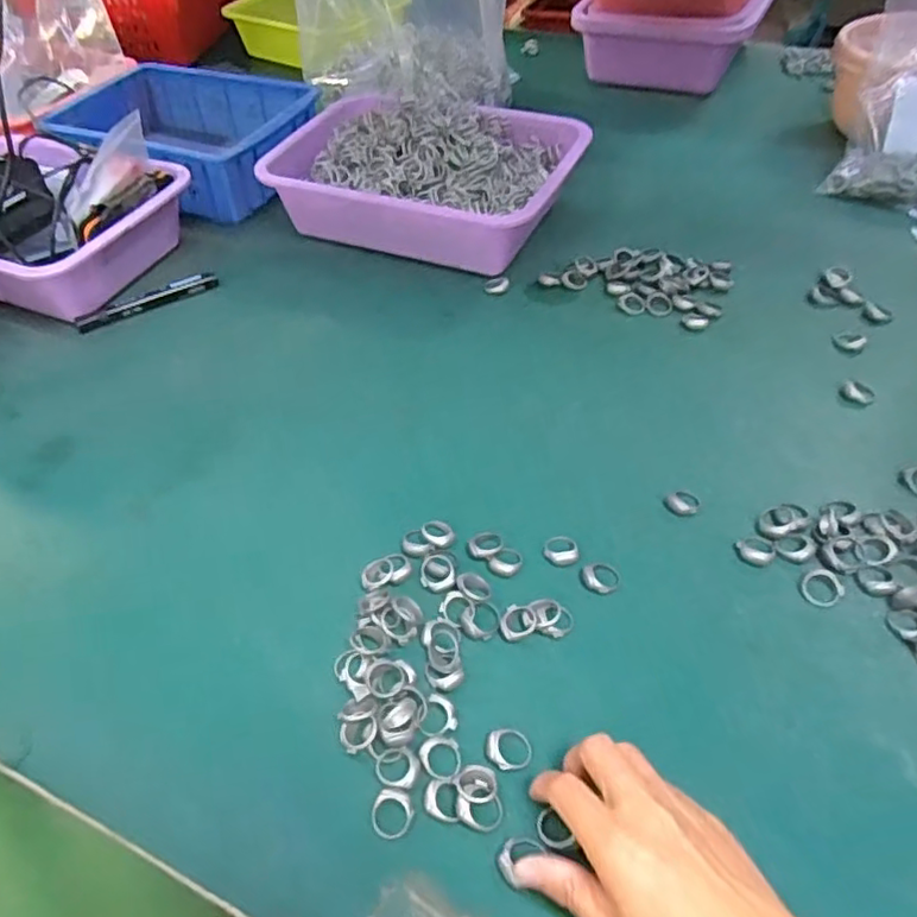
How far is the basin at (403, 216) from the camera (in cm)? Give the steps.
Edge pixels: (262, 157), (552, 206)
Physical size ≈ 31.4 cm
Size in pixels = √((552 − 262)² + (206 − 157)²) = 294 px
Focal length ≈ 720 px
Distance from the camera = focal length × physical size / size in pixels = 720 × 31.4 / 294 = 76.9 cm
